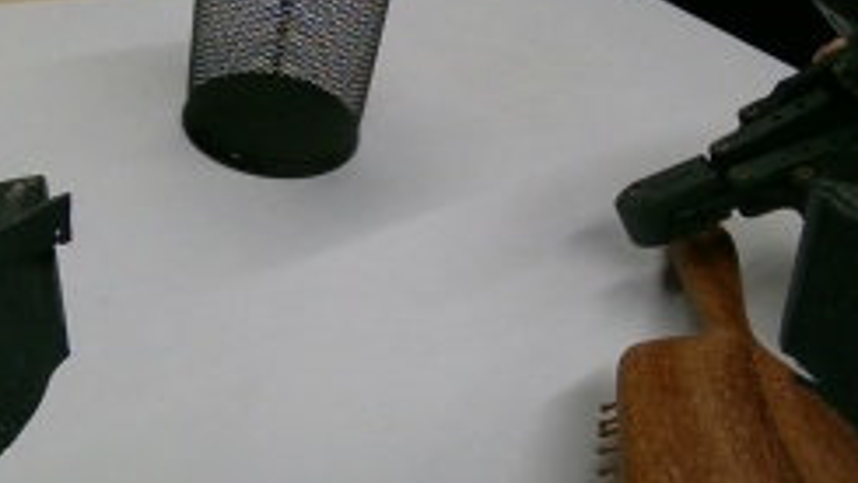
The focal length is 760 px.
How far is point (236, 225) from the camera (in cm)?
30.3
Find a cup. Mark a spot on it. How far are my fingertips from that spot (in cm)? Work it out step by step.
Where the fingertips would meet: at (442, 220), depth ≈ 11.2 cm
Cup: at (306, 89), depth ≈ 30.9 cm
Forward = object depth − fingertip depth = 30.9 − 11.2 = 19.7 cm
Right of the fingertips ≈ -3.8 cm
Down from the fingertips ≈ -5.0 cm
Total distance = √(forward² + right² + down²) = √(19.7² + (-3.8)² + (-5.0)²) = 20.7 cm
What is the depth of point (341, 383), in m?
0.250
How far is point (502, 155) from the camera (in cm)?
38.9
